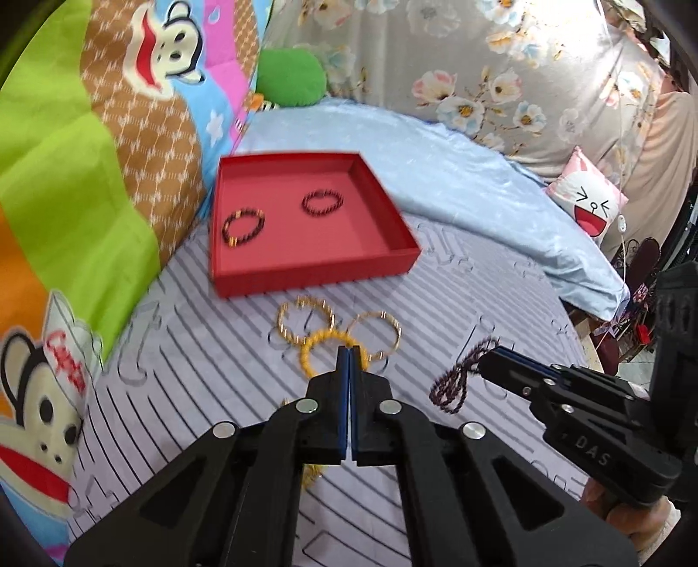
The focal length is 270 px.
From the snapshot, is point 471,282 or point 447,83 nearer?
point 471,282

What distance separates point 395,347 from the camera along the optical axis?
0.912 ft

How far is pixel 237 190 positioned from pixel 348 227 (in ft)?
0.62

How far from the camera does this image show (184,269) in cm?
28.3

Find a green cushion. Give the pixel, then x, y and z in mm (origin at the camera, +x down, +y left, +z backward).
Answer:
(289, 78), at (-743, 212, -748)

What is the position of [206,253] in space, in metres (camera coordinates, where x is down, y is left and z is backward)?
(-0.040, 0.182, -0.311)

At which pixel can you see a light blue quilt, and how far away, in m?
[480, 174], 0.747 m

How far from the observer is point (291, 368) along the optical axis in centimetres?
23.8

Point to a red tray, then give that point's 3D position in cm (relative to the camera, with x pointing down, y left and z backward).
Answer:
(305,279), at (-0.5, 4.7, -29.0)

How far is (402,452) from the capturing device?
0.06 metres

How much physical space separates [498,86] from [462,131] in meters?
0.30

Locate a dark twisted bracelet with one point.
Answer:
(453, 384)

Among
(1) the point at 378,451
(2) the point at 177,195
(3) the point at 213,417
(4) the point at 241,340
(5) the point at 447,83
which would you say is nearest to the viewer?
(1) the point at 378,451

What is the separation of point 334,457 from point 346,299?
0.805ft

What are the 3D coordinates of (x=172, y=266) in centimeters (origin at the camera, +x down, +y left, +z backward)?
(-2.1, 21.6, -28.1)

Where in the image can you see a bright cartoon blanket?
(109, 174)

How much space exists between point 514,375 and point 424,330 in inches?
6.95

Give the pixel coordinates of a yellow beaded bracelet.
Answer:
(305, 353)

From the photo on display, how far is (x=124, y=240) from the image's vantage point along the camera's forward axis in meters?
0.22

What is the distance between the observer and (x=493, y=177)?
2.558 feet

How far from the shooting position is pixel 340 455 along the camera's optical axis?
66mm

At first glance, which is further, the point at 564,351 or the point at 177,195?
the point at 564,351

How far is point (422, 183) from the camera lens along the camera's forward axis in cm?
53.0
